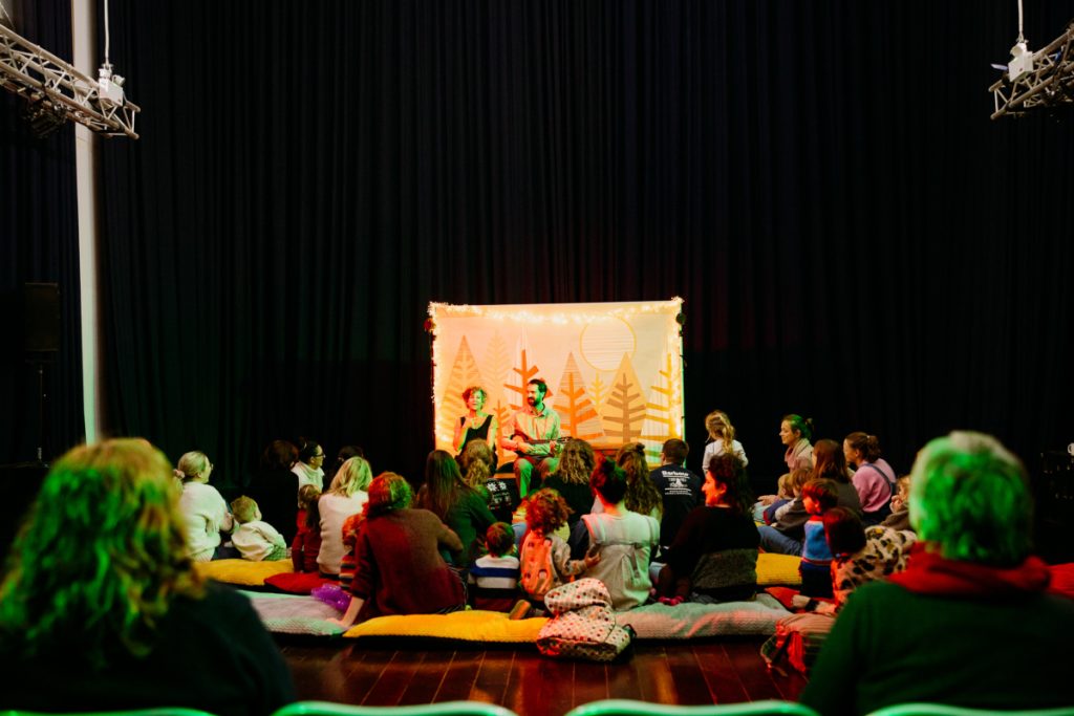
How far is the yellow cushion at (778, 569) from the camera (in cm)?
561.7
